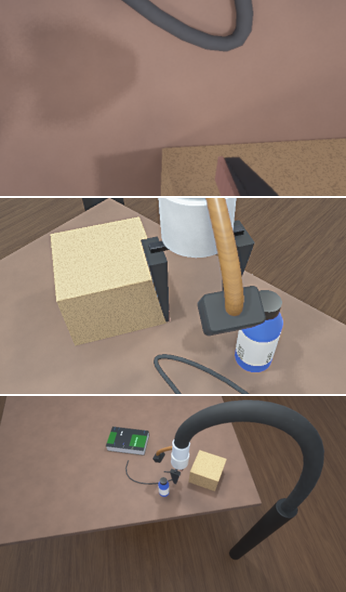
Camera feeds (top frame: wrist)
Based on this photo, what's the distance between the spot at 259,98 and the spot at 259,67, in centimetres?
1.4 centimeters.

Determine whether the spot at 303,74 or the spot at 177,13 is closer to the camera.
The spot at 177,13.

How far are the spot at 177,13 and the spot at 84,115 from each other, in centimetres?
5.6 centimeters.

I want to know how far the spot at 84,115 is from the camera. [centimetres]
17.4 centimeters.

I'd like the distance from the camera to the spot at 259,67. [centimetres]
17.7 centimeters.

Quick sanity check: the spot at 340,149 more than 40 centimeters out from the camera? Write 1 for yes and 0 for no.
0

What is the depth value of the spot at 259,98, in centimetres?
18.5 centimeters.

